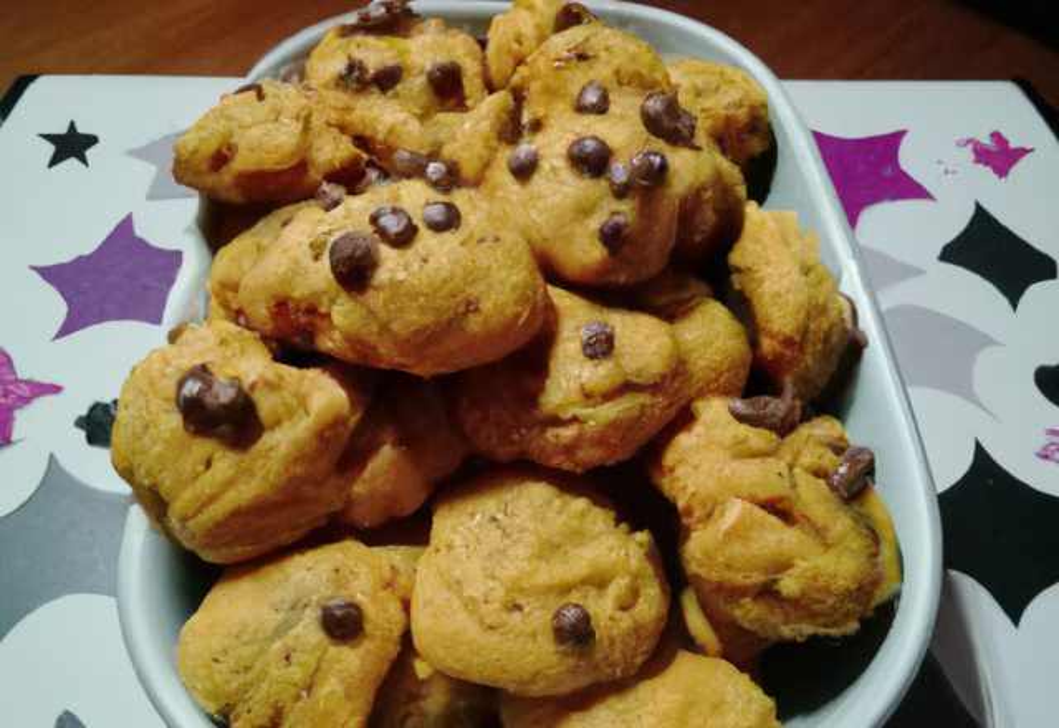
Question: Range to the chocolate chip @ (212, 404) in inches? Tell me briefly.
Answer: 7.8 inches or so.

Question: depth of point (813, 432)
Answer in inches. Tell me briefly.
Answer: It's about 8.9 inches away.

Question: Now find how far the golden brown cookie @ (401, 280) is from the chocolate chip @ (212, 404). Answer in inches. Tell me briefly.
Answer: I get 1.7 inches.

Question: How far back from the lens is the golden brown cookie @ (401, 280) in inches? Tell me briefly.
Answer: Roughly 7.9 inches from the viewpoint.

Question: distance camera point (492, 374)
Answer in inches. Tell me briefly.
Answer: Roughly 8.4 inches from the viewpoint.

